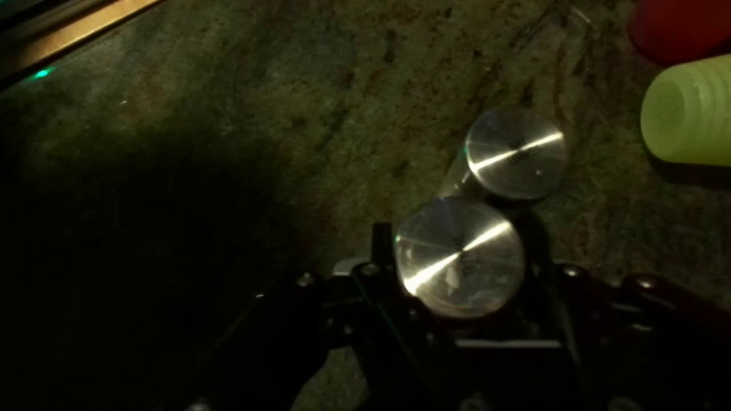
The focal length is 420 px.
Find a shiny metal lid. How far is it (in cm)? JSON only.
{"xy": [460, 258], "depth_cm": 14.0}
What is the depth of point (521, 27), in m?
0.306
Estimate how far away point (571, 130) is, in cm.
28.1
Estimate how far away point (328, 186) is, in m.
0.262
